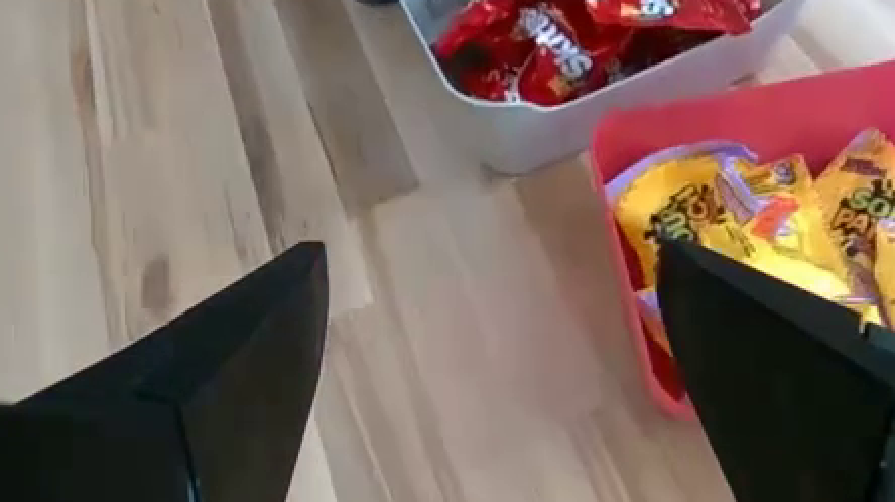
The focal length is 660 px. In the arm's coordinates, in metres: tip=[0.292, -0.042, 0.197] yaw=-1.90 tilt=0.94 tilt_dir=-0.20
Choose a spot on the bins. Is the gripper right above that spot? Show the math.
Bins: at (648, 345)
Going straight down, the gripper lands at: (552, 452)
Error right in the image ≈ 0.042 m
Error up in the image ≈ 0.031 m
Image right, in the arm's axes = (cos(yaw), sin(yaw)) = (cos(-1.90), sin(-1.90)) = (-0.323, -0.946)
Image up, in the arm's axes = (-sin(yaw), cos(yaw)) = (0.946, -0.323)
Move = error right × image right + error up × image up = 0.042 × (-0.323, -0.946) + 0.031 × (0.946, -0.323) = (0.016, -0.050) m
Goal = tip + move = (0.292, -0.042) + (0.016, -0.050) = (0.308, -0.092) m
Length of the move = √(0.016² + (-0.050)²) = 0.052 m
Lined up (within 0.02 m)? 0.052 ≥ 0.02, so no
